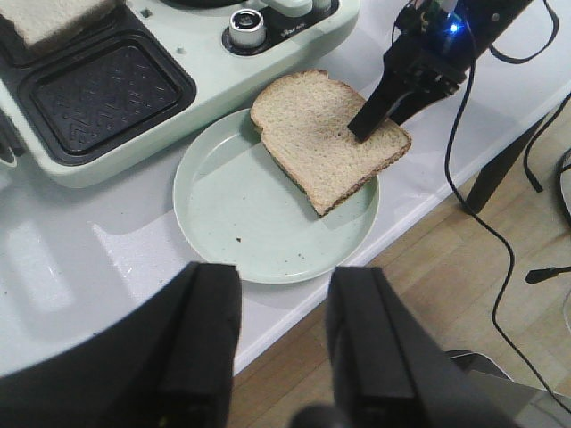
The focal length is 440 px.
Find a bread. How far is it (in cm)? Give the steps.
Location: (302, 113)
Endpoints: (279, 165), (362, 99)
Apparent size = sqrt((362 - 279)^2 + (165 - 99)^2) = 106 px
True size: about 10.5 cm
Distance from the camera = focal length * true size / apparent size = 440 * 10.5 / 106 = 43.6 cm
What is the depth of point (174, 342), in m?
0.082
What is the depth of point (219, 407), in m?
0.075
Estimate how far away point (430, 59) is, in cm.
32.5
